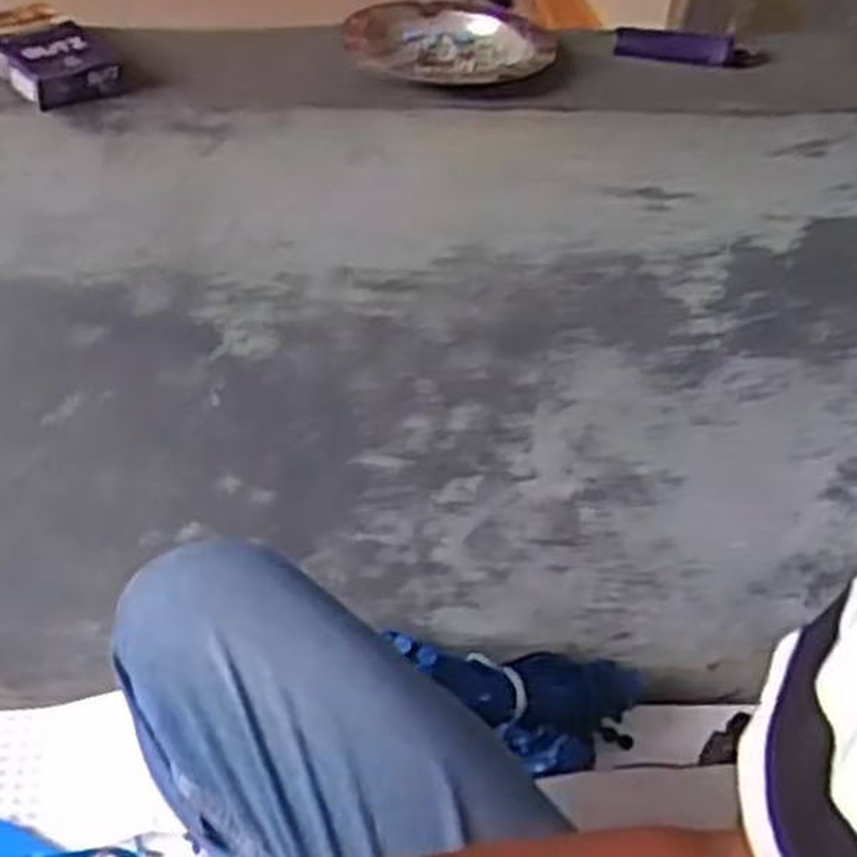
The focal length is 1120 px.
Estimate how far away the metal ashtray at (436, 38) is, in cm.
64.3
